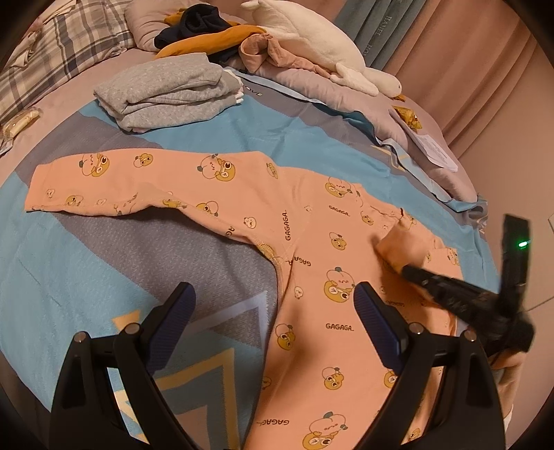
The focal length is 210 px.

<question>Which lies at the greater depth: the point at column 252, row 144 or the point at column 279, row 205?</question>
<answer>the point at column 252, row 144</answer>
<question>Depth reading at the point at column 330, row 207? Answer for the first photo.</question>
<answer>about 11.5 inches</answer>
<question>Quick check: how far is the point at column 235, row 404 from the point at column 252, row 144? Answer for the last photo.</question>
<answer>about 12.6 inches</answer>
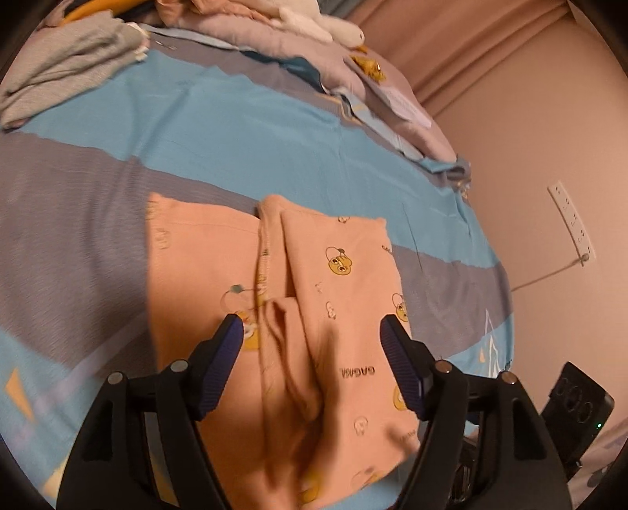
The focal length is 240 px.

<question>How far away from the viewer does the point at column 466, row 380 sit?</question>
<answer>about 2.4 inches</answer>
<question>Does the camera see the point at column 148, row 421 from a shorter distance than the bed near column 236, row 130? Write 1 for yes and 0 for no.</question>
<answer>1</answer>
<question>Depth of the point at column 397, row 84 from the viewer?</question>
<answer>about 32.6 inches</answer>
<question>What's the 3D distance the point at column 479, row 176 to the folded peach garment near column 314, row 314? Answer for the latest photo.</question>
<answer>about 56.3 inches</answer>
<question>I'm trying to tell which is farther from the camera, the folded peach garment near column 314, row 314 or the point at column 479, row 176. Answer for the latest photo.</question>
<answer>the point at column 479, row 176</answer>
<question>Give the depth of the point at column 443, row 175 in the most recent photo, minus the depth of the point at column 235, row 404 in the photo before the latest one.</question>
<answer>19.2 inches</answer>
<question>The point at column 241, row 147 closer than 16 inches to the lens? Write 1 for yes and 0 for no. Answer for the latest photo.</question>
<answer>1</answer>
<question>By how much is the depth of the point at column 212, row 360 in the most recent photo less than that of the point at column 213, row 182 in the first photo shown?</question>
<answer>6.4 inches</answer>
